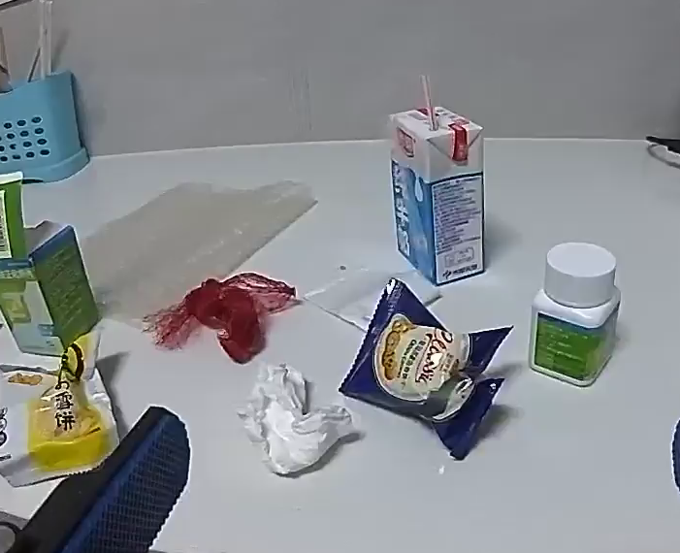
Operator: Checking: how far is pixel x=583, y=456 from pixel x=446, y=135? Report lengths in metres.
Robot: 0.206
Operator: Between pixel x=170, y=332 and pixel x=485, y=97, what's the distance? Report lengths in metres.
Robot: 0.448
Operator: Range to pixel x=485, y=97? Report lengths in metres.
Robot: 0.644
